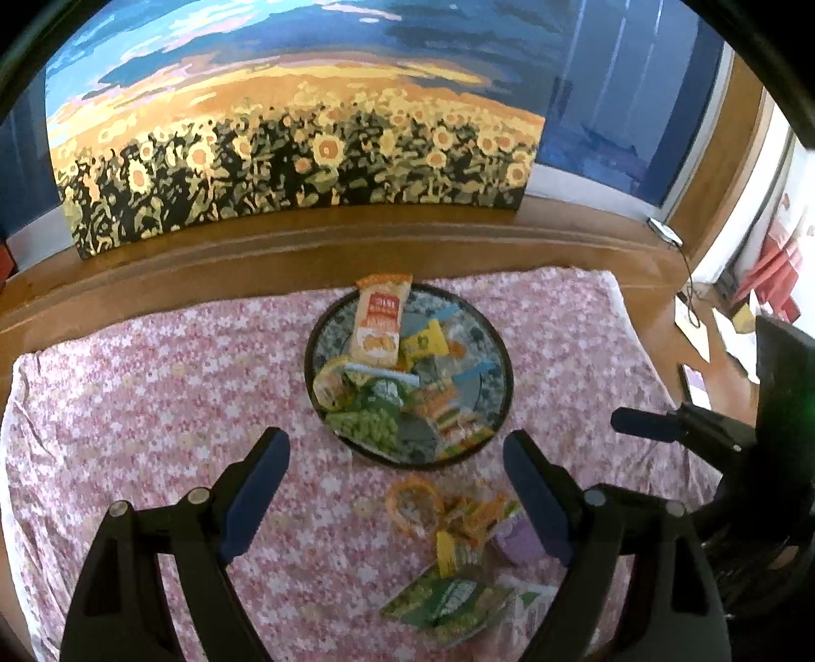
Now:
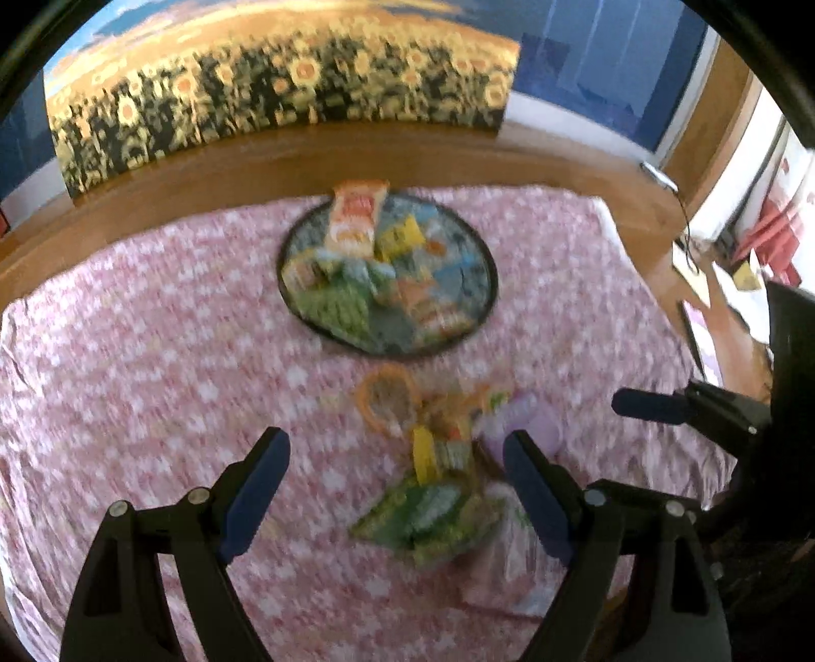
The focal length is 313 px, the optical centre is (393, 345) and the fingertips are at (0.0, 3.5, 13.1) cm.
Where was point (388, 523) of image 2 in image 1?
[415, 609]
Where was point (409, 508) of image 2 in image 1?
[434, 599]
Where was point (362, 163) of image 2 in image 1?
[386, 255]
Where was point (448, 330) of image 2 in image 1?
[468, 440]
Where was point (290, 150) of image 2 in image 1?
[313, 242]
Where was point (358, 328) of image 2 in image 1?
[387, 441]
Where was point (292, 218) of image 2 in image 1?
[315, 311]
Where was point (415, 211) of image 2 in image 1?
[436, 307]
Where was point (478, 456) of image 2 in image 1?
[490, 550]
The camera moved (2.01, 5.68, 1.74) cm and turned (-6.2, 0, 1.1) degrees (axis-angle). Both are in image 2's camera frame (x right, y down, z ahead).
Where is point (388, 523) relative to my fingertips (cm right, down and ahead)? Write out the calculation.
Same point in image 1: (415, 609)
Lens distortion: too large to triangulate
Depth by eye ≈ 14.0 cm
Right of the camera ≈ -0.3 cm
Down from the camera ≈ 9.0 cm
Offset = (right, down, depth) - fingertips = (-0.3, 9.0, 14.0) - (0.0, 3.5, 13.1) = (-0.3, 5.5, 0.9) cm
Between the fingers? no
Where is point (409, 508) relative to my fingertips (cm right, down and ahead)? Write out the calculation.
Same point in image 1: (434, 599)
Lens distortion: too large to triangulate
Depth by eye ≈ 14.1 cm
Right of the camera ≈ 0.8 cm
Down from the camera ≈ 8.2 cm
Offset = (right, down, depth) - fingertips = (0.8, 8.2, 14.1) - (0.0, 3.5, 13.1) = (0.8, 4.7, 1.0) cm
Between the fingers? no
